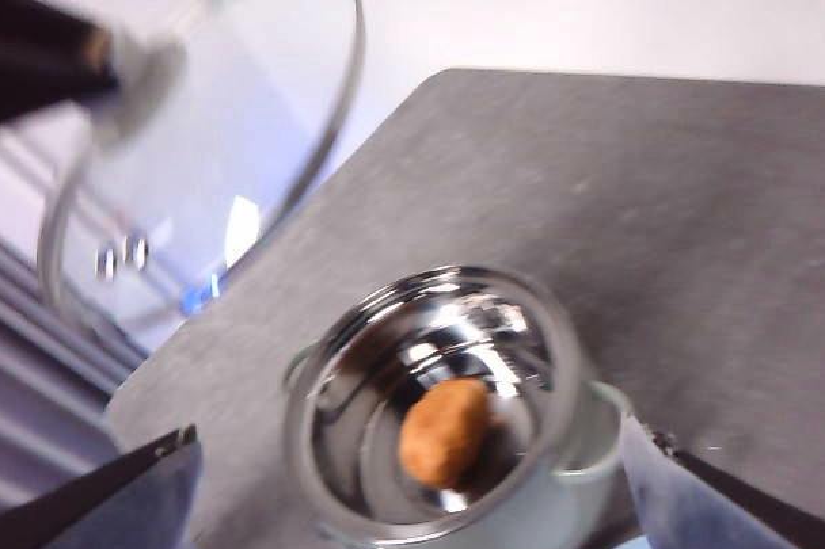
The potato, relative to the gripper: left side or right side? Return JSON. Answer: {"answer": "right"}
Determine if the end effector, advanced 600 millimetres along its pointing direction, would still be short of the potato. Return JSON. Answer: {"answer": false}
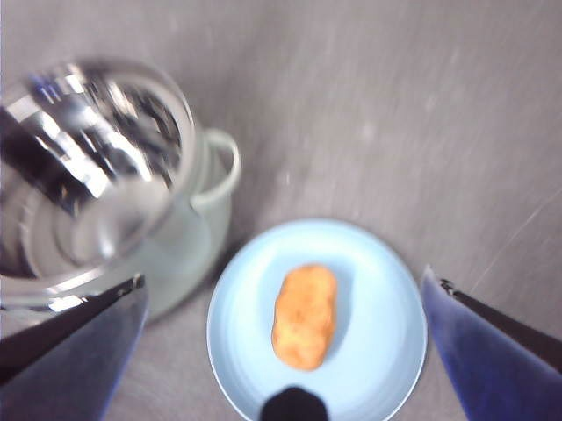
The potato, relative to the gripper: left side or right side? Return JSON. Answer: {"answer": "right"}
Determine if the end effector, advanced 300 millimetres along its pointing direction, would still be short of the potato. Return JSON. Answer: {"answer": false}
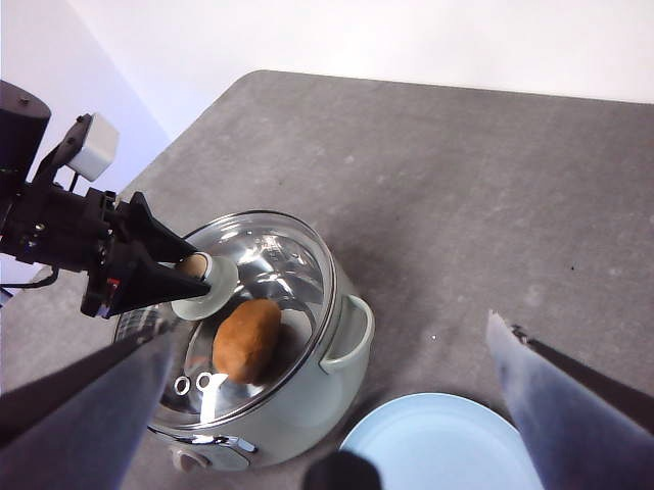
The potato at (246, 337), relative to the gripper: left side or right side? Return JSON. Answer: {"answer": "left"}
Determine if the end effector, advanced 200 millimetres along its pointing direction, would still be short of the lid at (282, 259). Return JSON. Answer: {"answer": true}
